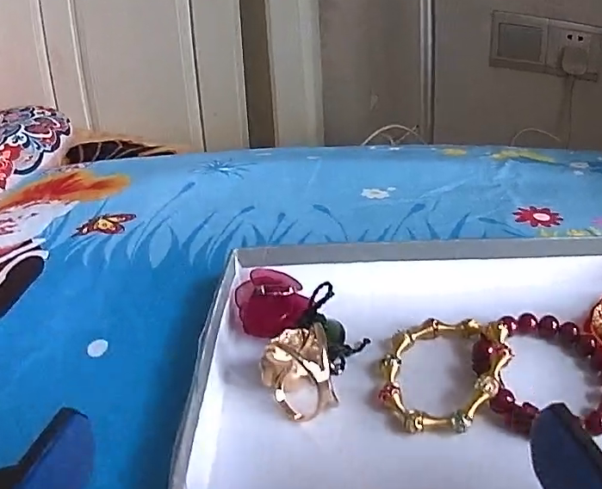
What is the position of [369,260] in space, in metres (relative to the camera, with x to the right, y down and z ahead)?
(0.039, 0.009, 0.296)

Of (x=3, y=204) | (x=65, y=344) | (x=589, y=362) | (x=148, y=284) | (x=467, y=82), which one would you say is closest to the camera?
(x=589, y=362)

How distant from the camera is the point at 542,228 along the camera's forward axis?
0.358 m

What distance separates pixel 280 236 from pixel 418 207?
10.8 cm

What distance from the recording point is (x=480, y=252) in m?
0.292

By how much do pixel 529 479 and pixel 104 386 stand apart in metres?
0.205

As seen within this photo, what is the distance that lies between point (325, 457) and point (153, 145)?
2.408 ft

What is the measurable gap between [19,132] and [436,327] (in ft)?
2.111

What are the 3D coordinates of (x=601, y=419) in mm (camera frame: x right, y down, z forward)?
(130, 75, 195)

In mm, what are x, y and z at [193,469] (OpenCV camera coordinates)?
(-40, 82, 180)

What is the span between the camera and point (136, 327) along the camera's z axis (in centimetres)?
29.1

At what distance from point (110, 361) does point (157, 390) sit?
38 millimetres

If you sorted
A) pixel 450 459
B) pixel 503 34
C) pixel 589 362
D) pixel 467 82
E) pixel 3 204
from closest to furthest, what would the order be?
pixel 450 459, pixel 589 362, pixel 3 204, pixel 503 34, pixel 467 82

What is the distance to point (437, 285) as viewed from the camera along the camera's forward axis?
11.38 inches

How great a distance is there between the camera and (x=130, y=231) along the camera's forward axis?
0.382 m

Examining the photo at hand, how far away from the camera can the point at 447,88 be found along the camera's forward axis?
781 millimetres

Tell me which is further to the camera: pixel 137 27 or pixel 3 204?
pixel 137 27

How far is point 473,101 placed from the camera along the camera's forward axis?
778mm

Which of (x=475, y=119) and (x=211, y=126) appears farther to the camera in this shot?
(x=211, y=126)

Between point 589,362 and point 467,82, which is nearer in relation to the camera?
point 589,362

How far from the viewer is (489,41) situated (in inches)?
28.61

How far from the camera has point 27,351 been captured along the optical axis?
0.275m

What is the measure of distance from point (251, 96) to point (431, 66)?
11.81 inches
